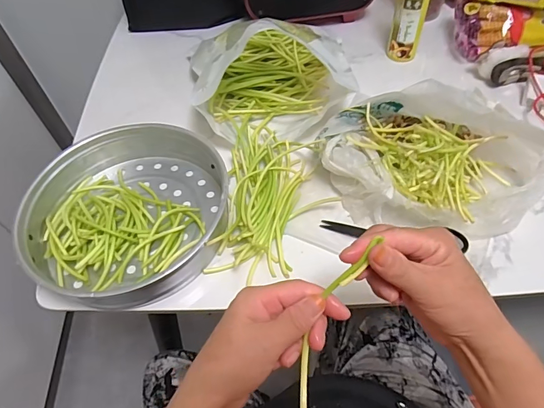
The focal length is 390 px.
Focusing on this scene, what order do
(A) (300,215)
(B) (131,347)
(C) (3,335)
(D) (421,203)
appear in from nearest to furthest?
(D) (421,203) → (A) (300,215) → (C) (3,335) → (B) (131,347)

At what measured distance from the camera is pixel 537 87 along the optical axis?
23.74 inches

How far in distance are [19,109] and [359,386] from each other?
112.3 centimetres

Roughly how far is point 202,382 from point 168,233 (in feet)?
0.883

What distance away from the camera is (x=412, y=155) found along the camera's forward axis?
1.635 ft

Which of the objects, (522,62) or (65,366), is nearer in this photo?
(522,62)

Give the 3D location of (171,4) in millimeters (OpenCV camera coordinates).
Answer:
(-205, -405, 791)

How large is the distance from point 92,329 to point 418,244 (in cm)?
119.4

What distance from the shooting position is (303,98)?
0.637 meters

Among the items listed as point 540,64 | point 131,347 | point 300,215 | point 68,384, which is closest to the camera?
point 300,215

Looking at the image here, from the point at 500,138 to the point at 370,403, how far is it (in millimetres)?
361

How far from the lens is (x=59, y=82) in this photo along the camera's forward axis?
3.850ft

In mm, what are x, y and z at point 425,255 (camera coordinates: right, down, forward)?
(112, 38, 285)

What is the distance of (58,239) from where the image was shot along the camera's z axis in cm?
50.4

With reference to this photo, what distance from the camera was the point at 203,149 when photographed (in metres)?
0.535

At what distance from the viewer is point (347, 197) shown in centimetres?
52.3

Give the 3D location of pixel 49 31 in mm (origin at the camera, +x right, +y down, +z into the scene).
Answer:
(-625, -485, 1094)

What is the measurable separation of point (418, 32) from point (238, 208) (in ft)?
1.478

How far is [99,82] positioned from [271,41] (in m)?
0.345

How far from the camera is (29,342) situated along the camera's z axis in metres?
0.994

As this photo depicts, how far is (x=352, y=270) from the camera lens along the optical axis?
28.2cm

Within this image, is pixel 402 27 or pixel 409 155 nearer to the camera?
pixel 409 155

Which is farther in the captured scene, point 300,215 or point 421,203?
point 300,215
